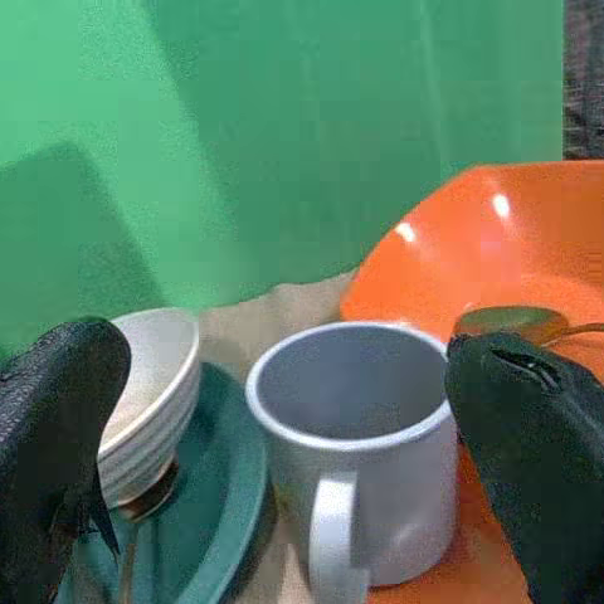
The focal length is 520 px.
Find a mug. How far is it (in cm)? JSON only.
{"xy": [346, 397], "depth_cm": 22.7}
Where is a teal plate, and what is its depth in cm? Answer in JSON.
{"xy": [195, 541], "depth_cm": 25.7}
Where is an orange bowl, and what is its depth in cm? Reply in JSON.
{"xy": [534, 233], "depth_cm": 30.9}
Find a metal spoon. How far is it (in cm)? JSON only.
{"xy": [542, 326], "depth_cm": 28.2}
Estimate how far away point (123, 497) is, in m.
0.26
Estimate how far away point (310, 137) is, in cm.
36.6
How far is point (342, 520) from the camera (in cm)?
16.5
